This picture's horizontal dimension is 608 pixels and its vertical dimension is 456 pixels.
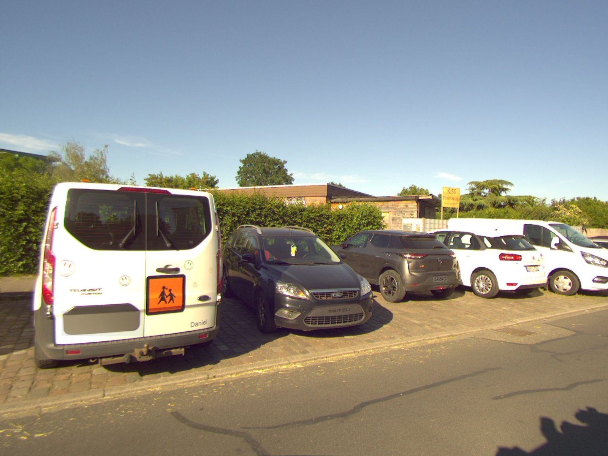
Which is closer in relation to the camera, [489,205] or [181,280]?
[181,280]

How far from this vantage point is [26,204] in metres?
9.19

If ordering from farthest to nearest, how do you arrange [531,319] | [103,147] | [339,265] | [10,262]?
[103,147] → [10,262] → [531,319] → [339,265]

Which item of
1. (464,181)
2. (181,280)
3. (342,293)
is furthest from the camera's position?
(464,181)

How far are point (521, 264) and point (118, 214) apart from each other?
8.79 meters

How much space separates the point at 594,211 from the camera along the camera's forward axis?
29.4 metres

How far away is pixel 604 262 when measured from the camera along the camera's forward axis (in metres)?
9.61

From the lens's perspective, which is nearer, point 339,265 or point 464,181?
point 339,265

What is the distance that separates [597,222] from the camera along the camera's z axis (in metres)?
29.2

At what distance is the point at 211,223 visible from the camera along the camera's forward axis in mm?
4285

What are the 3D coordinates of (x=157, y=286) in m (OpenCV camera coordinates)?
(-1.51, 0.58, 3.84)

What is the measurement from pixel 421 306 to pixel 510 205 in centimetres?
2886

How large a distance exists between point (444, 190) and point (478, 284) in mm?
9159

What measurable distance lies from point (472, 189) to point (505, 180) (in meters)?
2.56

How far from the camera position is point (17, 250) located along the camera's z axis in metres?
9.24

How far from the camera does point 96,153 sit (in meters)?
59.5

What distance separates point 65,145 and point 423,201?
6005 cm

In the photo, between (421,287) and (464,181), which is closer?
(421,287)

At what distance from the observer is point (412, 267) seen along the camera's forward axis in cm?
794

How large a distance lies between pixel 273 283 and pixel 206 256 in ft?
4.76

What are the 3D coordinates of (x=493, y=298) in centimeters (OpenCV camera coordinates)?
(451, 161, 896)

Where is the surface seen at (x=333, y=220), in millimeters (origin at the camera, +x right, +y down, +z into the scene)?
(1108, -247, 14044)

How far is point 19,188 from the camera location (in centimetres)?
896
